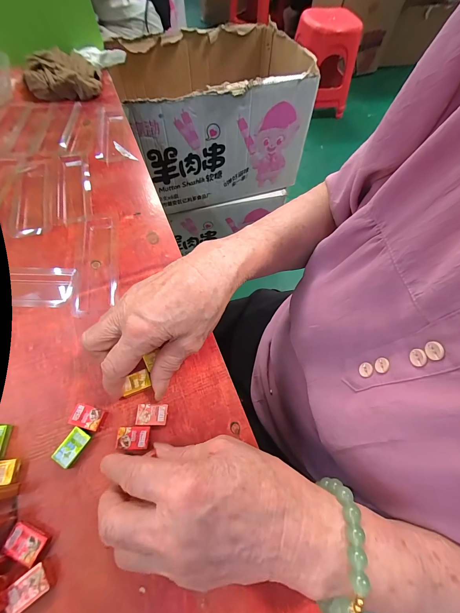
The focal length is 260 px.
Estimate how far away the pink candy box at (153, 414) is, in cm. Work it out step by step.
Edges: (136, 414), (167, 414)
Physical size ≈ 2.6 cm
Size in pixels = 167 - 136 = 31 px
Distance = focal length * physical size / size in pixels = 260 * 2.6 / 31 = 21.8 cm
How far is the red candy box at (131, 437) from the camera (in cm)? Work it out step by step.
Edges: (116, 440), (149, 440)
Physical size ≈ 2.6 cm
Size in pixels = 149 - 116 = 33 px
Distance = focal length * physical size / size in pixels = 260 * 2.6 / 33 = 20.5 cm
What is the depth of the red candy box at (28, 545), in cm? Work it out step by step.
Edges: (34, 527), (14, 560)
Physical size ≈ 2.7 cm
Size in pixels = sqrt((34 - 14)^2 + (560 - 527)^2) = 39 px
Distance = focal length * physical size / size in pixels = 260 * 2.7 / 39 = 18.0 cm
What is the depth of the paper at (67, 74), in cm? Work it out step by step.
Edges: (22, 75), (101, 75)
Physical size ≈ 13.4 cm
Size in pixels = 101 - 22 = 79 px
Distance = focal length * physical size / size in pixels = 260 * 13.4 / 79 = 44.1 cm
